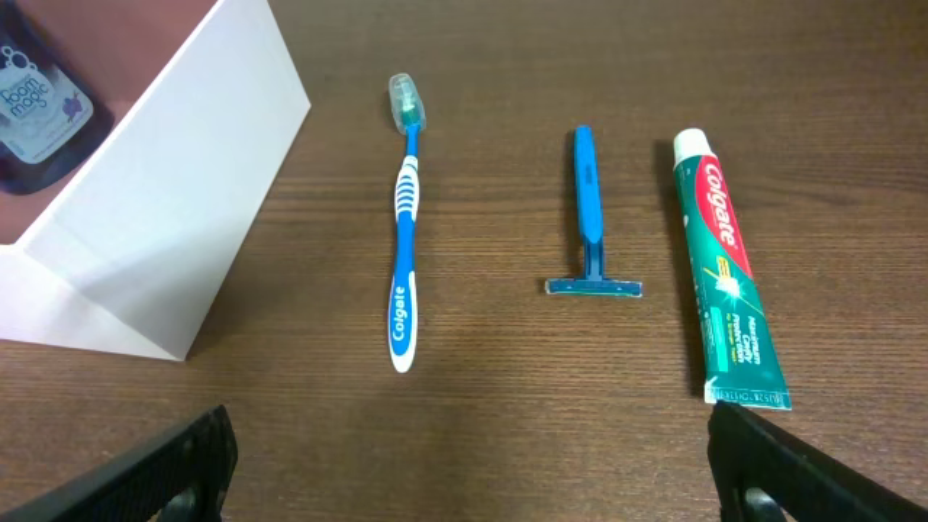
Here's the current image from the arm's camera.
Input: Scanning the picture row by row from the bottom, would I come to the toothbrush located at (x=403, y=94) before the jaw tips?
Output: No.
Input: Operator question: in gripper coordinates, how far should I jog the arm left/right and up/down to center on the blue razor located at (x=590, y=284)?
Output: To center the blue razor located at (x=590, y=284) on the tool axis, the gripper moves 6.0 centimetres right and 3.0 centimetres down.
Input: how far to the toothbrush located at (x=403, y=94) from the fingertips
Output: About 24.0 centimetres from the toothbrush located at (x=403, y=94).
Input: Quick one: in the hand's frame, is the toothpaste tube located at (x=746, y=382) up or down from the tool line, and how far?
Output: In the tool frame, the vertical correction needed to align with the toothpaste tube located at (x=746, y=382) is 5.0 centimetres down.
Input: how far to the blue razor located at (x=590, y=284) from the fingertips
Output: About 13.8 centimetres from the blue razor located at (x=590, y=284).
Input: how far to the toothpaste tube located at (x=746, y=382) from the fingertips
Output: About 14.6 centimetres from the toothpaste tube located at (x=746, y=382).
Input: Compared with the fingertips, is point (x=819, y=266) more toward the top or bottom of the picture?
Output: Point (x=819, y=266) is nearer the top of the picture than the fingertips.
